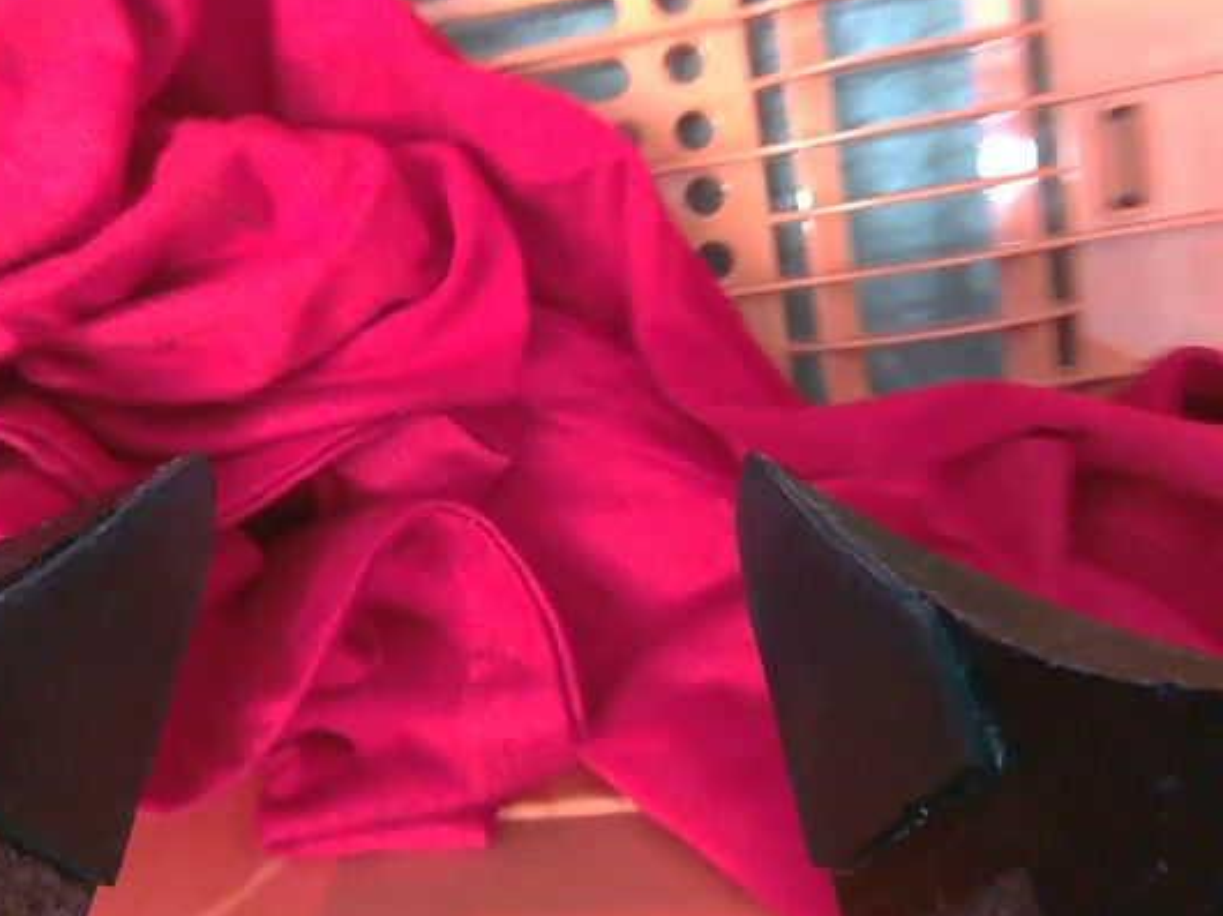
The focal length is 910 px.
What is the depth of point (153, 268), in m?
0.168
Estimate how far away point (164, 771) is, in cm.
16.7
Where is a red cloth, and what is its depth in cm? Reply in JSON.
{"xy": [185, 197], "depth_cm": 16.5}
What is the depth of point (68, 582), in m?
0.100
